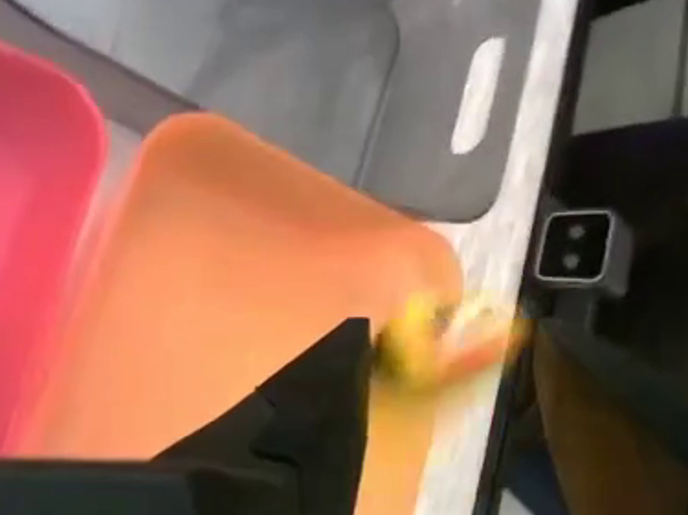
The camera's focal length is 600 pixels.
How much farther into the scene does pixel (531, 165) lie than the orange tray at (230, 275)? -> Approx. 12.0 cm
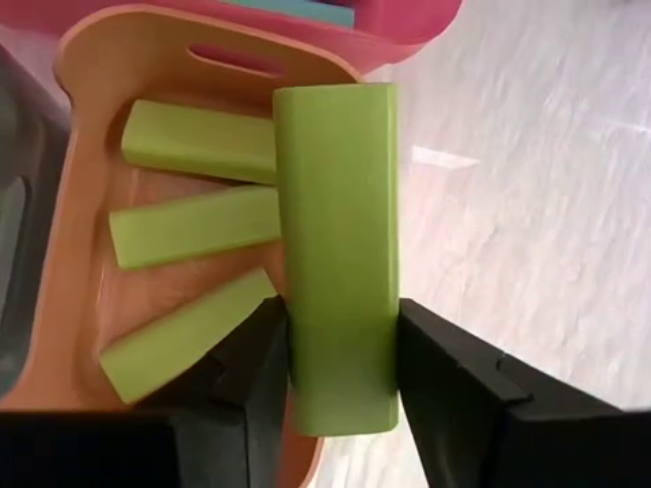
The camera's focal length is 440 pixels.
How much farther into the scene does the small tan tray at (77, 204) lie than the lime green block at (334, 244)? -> Approx. 6.2 cm
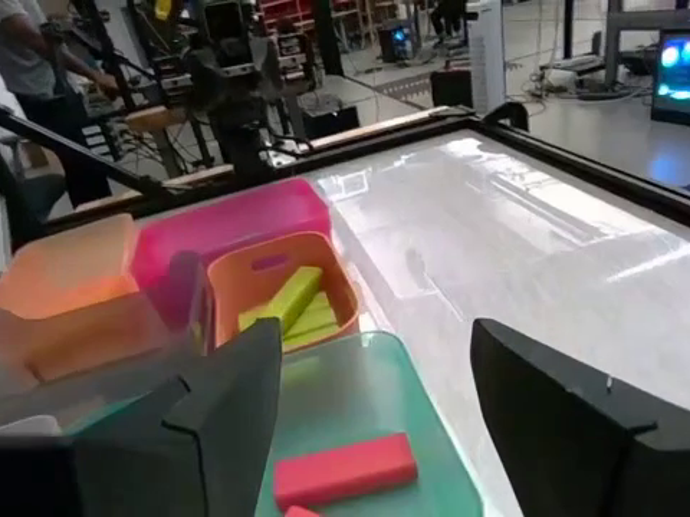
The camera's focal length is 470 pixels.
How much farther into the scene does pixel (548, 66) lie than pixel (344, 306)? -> Approx. 296.5 cm
